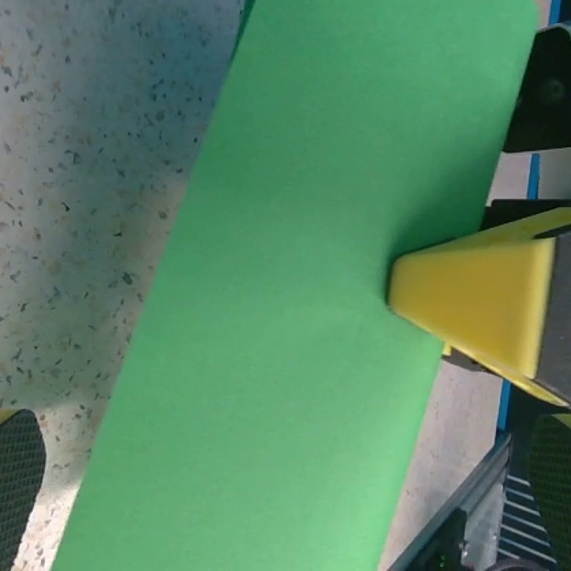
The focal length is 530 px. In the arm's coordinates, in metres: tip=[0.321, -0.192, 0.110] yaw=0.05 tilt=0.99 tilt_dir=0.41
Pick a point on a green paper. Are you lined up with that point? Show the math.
Green paper: pixel (256, 438)
Spot straight below the gripper: (127, 378)
Gap right in the image ≈ 0.025 m
Gap up in the image ≈ -0.021 m
Image right, in the arm's axes = (cos(yaw), sin(yaw)) = (cos(0.05), sin(0.05)) = (0.999, 0.050)
Image up, in the arm's axes = (-sin(yaw), cos(yaw)) = (-0.050, 0.999)
Move = gap right × image right + gap up × image up = 0.025 × (0.999, 0.050) + (-0.021) × (-0.050, 0.999) = (0.026, -0.020) m
Target = tip + move = (0.321, -0.192) + (0.026, -0.020) = (0.347, -0.212) m
Distance to move = √(0.026² + (-0.020)²) = 0.033 m
Lined up (within 0.02 m)? 0.033 ≥ 0.02, so no
